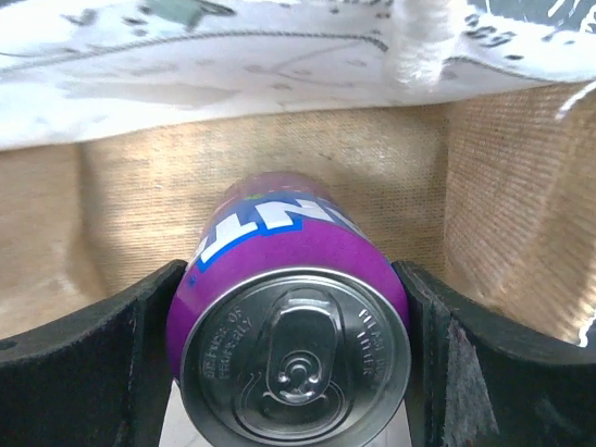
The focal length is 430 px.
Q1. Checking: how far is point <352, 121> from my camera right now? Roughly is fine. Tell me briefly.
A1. Maybe 230 millimetres.

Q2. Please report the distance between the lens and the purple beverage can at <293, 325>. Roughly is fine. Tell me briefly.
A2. Somewhere near 99 millimetres.

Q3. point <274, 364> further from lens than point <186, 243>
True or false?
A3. False

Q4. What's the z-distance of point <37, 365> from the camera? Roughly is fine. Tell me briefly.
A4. Looks like 64 millimetres.

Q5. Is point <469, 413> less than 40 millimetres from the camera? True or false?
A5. False

